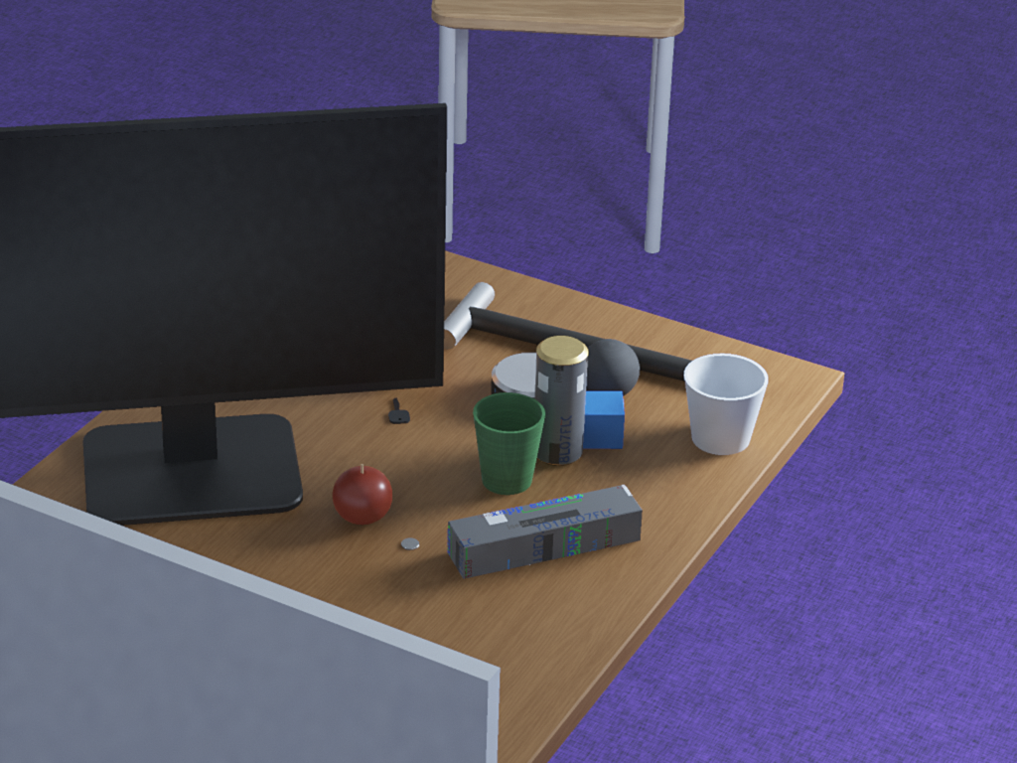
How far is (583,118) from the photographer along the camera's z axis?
16.529 feet

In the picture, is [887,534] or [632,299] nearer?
[887,534]

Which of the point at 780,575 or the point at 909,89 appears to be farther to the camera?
the point at 909,89

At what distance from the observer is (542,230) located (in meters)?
4.665

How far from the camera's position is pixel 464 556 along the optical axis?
8.140 ft

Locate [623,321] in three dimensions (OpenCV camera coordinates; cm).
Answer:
(13.2, -6.9, 290.2)

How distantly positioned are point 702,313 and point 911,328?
36.4 cm

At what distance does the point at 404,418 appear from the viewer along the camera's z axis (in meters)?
2.721

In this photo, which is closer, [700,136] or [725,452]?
[725,452]

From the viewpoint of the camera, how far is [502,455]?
258.0 cm

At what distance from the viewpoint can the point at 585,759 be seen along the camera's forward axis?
11.387 feet

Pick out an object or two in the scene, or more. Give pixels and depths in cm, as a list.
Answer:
- can (561, 398): 260.9 cm
- cup (508, 440): 256.6 cm

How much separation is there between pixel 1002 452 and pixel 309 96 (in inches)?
66.69

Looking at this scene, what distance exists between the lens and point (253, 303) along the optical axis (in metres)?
2.529

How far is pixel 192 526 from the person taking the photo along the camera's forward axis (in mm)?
2557

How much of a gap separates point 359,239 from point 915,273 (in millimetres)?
2246

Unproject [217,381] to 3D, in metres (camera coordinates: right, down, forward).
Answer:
(-0.296, 0.001, 2.573)

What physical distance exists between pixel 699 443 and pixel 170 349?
1.874 ft
